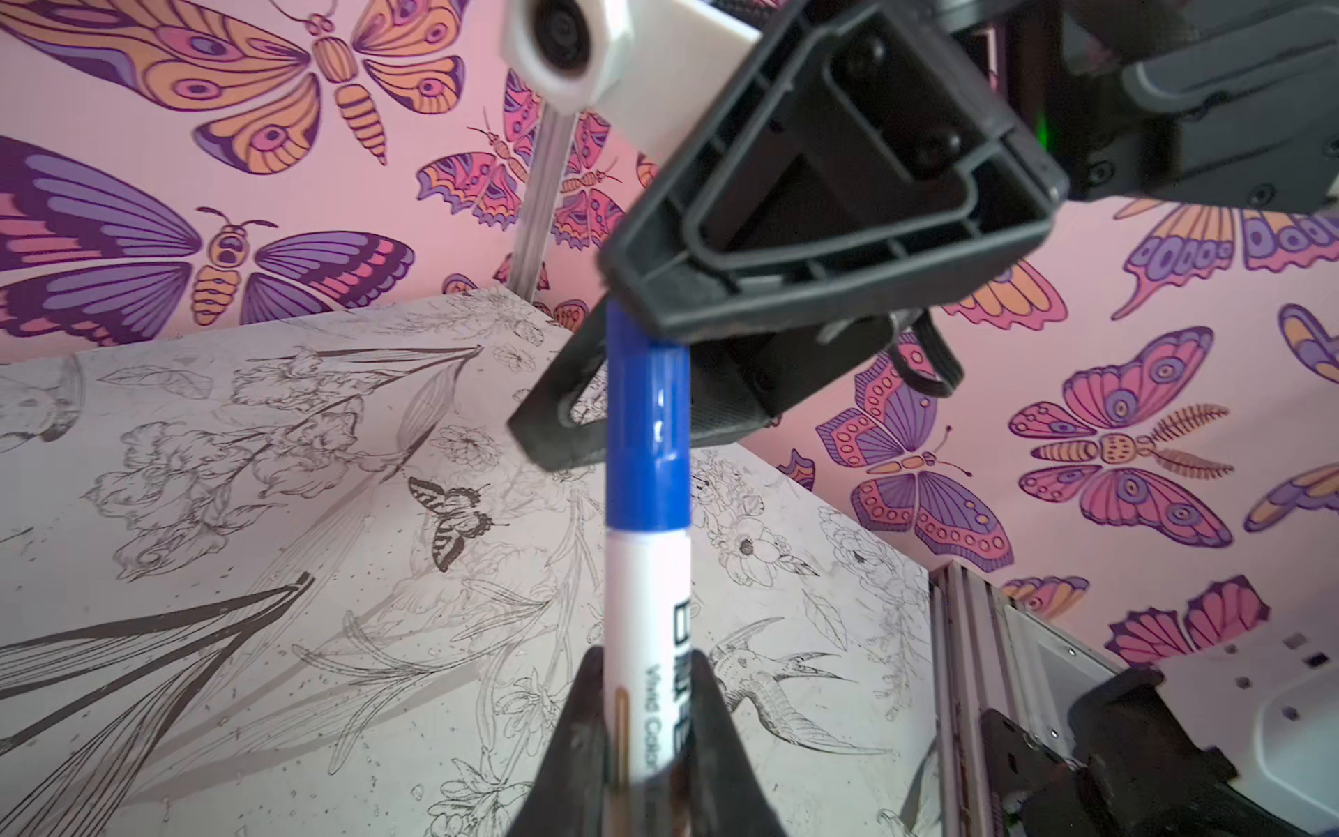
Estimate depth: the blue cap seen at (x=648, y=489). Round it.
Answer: roughly 7 centimeters
